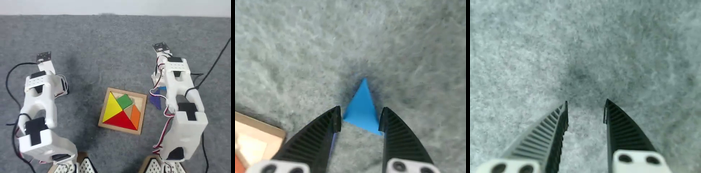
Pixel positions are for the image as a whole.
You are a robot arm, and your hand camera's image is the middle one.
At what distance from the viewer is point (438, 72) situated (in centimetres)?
11.8

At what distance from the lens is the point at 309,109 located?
0.418 ft

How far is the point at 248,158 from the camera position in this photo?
0.140 meters

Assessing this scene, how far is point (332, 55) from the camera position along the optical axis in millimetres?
113

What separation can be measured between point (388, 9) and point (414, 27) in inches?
0.81

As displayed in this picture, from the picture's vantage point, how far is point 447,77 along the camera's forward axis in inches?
4.70

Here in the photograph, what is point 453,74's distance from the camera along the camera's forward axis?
0.119 m

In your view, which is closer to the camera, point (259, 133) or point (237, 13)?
point (237, 13)

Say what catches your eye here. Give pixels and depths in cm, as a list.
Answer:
- light blue triangle [361,106]: 11.8 cm

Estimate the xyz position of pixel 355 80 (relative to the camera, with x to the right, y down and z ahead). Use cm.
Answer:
(0.1, -0.5, 12.0)

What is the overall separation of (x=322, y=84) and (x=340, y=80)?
1.4cm

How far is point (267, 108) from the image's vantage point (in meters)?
0.126

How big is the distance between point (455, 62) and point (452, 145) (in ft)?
0.238

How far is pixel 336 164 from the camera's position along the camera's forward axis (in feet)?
0.480

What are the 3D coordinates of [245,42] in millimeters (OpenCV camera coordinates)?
(-73, -29, 110)
